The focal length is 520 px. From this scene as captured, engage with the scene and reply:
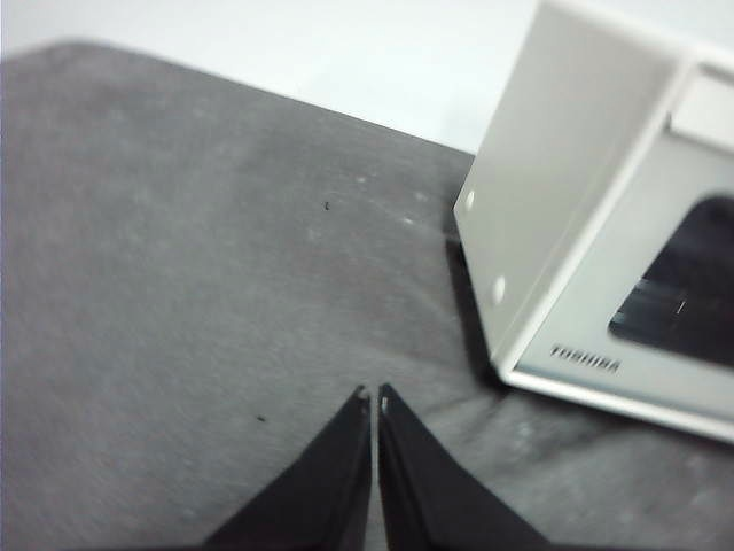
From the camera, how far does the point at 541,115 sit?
315 millimetres

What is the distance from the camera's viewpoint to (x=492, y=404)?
0.309 m

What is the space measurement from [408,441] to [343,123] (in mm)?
604

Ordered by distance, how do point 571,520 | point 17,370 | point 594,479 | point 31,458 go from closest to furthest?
point 31,458, point 17,370, point 571,520, point 594,479

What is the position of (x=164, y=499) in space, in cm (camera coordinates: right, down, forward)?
(-8.3, 8.8, 20.6)

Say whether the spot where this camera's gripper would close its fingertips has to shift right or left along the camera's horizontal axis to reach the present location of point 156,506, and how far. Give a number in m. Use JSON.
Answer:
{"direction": "left", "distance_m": 0.085}

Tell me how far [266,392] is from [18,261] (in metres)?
0.157

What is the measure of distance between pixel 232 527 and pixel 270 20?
2.140ft

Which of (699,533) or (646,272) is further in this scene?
(699,533)

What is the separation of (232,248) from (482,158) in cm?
20.2

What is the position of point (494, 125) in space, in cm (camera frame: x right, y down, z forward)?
(9.0, -11.4, 39.4)

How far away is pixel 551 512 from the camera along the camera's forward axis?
258 mm

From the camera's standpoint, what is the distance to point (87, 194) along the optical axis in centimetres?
35.8

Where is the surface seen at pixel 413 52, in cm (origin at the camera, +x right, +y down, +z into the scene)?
(4.6, -27.3, 63.8)

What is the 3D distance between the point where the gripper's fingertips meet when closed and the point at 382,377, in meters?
0.171

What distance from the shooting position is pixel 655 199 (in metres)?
0.227

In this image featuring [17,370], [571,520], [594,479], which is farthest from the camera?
[594,479]

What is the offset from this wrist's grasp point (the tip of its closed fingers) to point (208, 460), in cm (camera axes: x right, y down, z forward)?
(-7.2, 5.3, 9.3)

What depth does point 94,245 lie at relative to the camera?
0.318m

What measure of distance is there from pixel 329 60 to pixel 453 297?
394 mm

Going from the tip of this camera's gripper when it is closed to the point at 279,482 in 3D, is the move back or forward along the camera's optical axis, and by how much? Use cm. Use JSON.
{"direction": "back", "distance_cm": 5.4}

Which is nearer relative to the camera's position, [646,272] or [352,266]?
[646,272]

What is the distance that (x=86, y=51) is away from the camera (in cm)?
58.3

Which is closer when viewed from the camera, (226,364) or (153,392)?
(153,392)

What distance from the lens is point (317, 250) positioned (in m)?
0.389

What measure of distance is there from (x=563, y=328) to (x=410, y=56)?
479 millimetres

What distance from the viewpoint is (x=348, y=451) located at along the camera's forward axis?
0.286 feet
